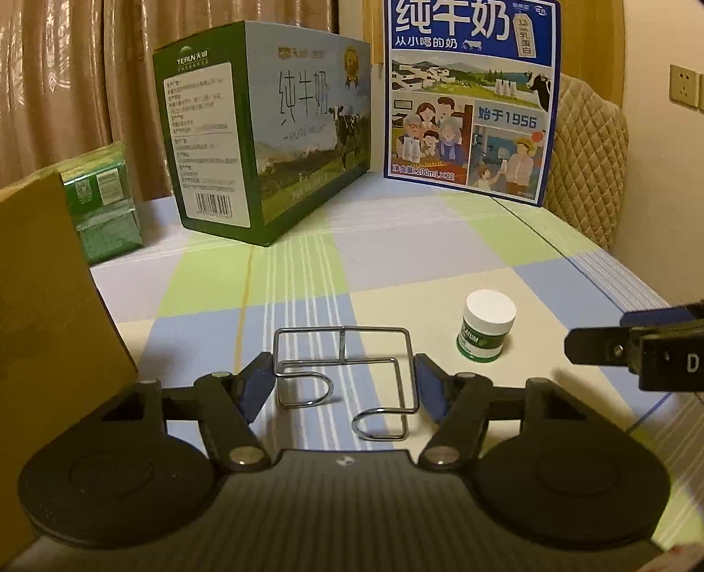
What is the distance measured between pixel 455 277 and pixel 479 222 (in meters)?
0.118

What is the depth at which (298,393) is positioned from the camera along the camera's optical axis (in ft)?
0.561

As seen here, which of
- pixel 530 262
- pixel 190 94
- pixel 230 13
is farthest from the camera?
pixel 230 13

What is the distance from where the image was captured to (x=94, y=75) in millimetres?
764

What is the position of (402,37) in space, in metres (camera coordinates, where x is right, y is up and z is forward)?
(0.066, 0.314, 0.335)

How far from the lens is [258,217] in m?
0.283

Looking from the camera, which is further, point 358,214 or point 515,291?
point 358,214

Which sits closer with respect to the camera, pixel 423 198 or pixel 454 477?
pixel 454 477

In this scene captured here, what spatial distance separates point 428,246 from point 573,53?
573 millimetres

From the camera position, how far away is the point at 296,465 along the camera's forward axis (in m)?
0.058

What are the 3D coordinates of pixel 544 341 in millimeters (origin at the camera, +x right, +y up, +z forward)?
(129, -38, 196)

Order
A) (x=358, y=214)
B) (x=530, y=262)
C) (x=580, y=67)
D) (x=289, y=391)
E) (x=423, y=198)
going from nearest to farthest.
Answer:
(x=289, y=391)
(x=530, y=262)
(x=358, y=214)
(x=423, y=198)
(x=580, y=67)

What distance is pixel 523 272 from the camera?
0.864 ft

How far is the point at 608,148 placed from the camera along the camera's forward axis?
1.604 ft

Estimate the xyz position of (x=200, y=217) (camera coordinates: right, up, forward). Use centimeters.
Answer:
(-15.5, 7.0, 31.3)

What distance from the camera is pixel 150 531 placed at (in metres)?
0.035

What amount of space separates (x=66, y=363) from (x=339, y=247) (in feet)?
0.767

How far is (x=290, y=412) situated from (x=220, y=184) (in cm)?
21.6

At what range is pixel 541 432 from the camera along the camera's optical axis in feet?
0.202

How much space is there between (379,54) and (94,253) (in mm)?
747

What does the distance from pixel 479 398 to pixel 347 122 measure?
1.259ft

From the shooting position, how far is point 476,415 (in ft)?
0.248

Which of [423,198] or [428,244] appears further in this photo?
[423,198]
